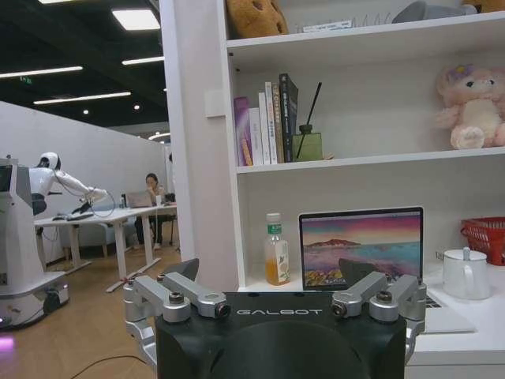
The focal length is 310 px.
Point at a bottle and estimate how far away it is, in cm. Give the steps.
Position in the image: (276, 246)
Opposite edges: (275, 213), (277, 285)
Apparent size = sqrt((277 - 275)^2 + (285 - 213)^2) = 72 px
True size ≈ 20.5 cm
Distance from the camera = focal length * true size / apparent size = 310 * 20.5 / 72 = 88.3 cm
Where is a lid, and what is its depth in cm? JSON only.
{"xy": [454, 254], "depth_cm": 73.7}
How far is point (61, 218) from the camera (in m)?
3.351
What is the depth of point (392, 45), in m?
0.908
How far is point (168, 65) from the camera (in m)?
1.093
